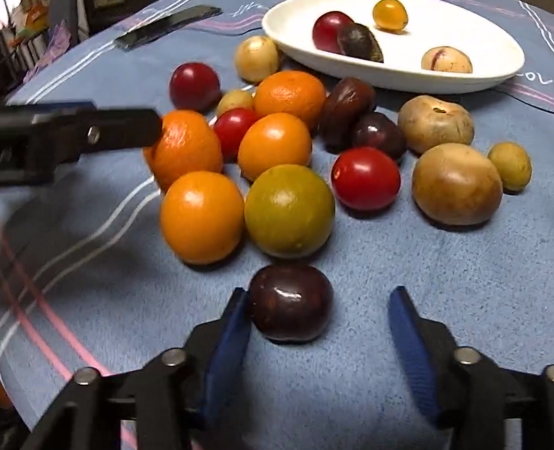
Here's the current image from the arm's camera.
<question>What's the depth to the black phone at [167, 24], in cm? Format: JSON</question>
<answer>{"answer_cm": 37.7}</answer>
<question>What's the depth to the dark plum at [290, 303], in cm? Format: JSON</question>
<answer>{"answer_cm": 10.5}</answer>
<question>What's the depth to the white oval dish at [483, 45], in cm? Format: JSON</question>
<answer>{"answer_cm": 24.3}</answer>
